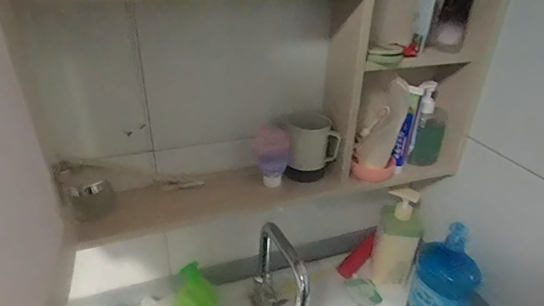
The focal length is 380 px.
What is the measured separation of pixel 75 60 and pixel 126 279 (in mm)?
433

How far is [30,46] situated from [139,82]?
0.494 feet

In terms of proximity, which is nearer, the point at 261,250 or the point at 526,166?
the point at 526,166

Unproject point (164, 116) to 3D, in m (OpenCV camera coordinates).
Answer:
(-0.206, -0.069, 0.732)

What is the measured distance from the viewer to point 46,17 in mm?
533

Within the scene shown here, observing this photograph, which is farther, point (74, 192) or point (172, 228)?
point (172, 228)

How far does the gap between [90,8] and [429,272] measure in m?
0.727

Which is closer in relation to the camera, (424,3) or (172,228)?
(424,3)

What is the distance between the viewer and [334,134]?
679 millimetres

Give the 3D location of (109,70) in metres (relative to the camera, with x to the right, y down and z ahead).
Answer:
(-0.249, -0.127, 0.588)

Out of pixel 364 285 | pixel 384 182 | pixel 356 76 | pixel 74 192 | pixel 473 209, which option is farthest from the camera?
pixel 364 285

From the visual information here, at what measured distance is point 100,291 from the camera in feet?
2.438

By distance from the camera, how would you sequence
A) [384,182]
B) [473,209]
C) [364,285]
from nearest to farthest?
[384,182] < [473,209] < [364,285]

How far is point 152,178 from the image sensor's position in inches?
26.42

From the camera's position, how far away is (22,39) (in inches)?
20.74

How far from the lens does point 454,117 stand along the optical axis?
2.743 ft

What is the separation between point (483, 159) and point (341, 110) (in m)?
0.294

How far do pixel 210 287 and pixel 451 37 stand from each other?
2.170 ft

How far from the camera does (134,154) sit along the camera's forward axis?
25.31 inches

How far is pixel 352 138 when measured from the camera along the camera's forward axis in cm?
67.8

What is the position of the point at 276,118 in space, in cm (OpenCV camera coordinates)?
(0.8, -6.0, 67.4)

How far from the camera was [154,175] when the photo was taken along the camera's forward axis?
0.674 meters

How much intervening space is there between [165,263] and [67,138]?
323 mm
